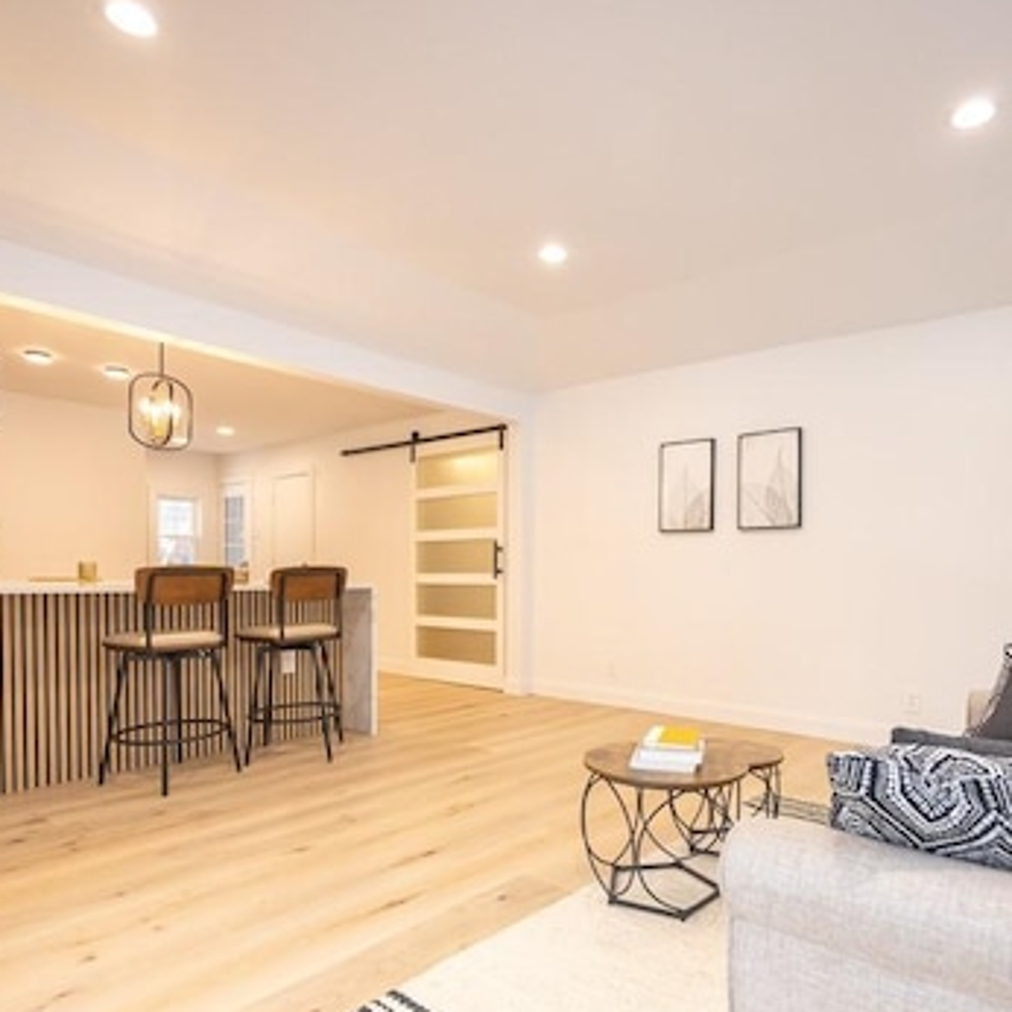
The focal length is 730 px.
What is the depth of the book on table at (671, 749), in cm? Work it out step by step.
Edge pixels: (634, 747), (704, 753)
True size ≈ 21.6 cm
Size in pixels = √((704 − 634)² + (753 − 747)²) = 70 px
Distance from the camera = focal length × true size / size in pixels = 730 × 21.6 / 70 = 225.3 cm
